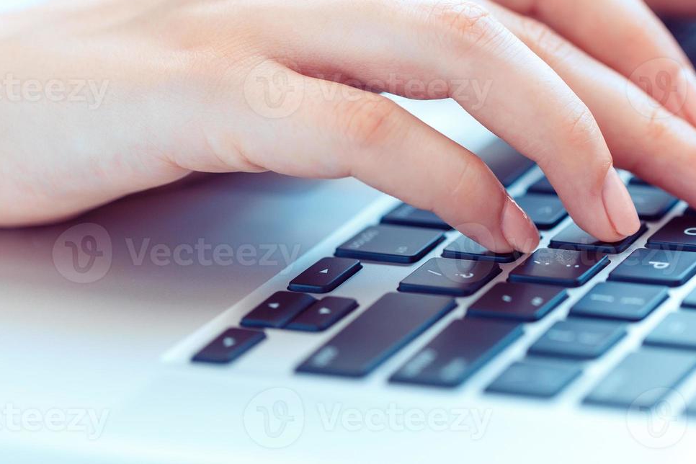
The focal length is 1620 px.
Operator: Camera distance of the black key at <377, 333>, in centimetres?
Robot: about 29.8 centimetres
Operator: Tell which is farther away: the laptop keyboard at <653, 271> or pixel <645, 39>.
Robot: pixel <645, 39>
